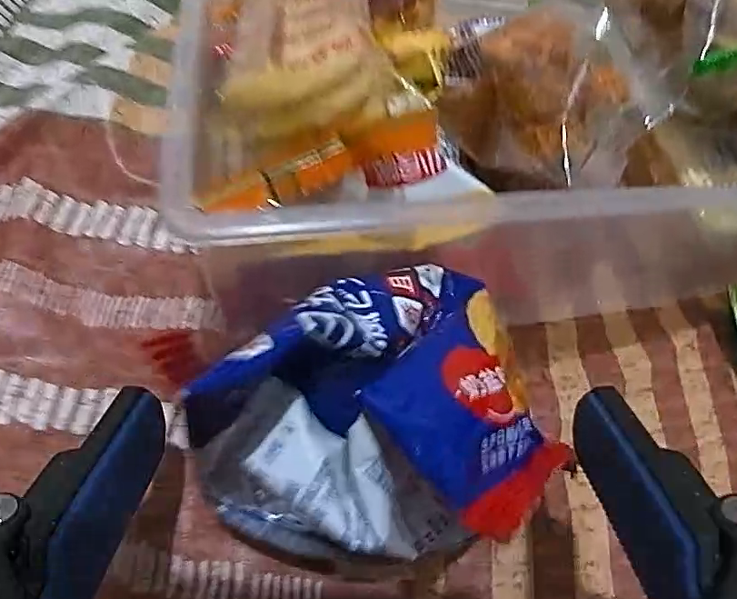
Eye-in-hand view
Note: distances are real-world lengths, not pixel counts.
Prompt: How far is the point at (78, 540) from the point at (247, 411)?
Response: 1.5 inches

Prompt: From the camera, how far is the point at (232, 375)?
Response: 3.6 inches

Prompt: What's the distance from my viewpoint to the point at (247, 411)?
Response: 3.8 inches

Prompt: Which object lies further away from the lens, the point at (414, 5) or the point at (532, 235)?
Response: The point at (414, 5)

